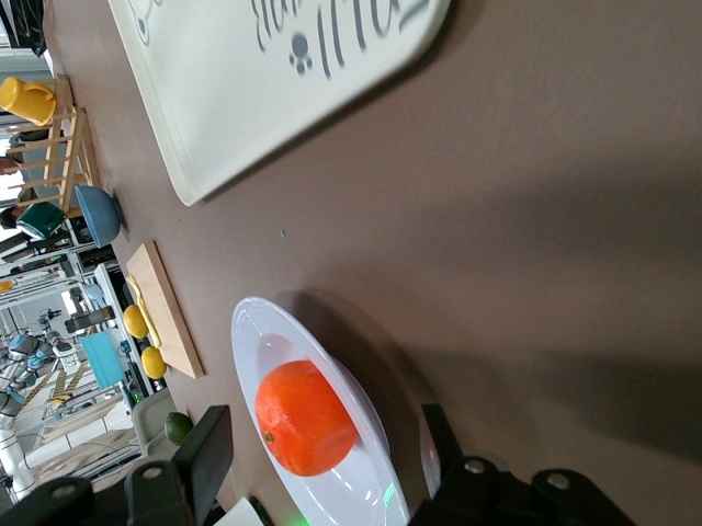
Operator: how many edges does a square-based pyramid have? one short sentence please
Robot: a square-based pyramid has eight edges.
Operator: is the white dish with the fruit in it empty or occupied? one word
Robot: occupied
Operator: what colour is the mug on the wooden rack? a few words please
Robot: bright yellow
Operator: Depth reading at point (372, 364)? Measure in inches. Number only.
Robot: 10.4
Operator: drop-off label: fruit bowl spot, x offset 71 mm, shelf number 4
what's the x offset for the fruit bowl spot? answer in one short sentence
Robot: the x offset for the fruit bowl spot is 71 mm.
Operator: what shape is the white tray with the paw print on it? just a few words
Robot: rectangular with rounded corners
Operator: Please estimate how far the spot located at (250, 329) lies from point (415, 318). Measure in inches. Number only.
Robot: 6.3
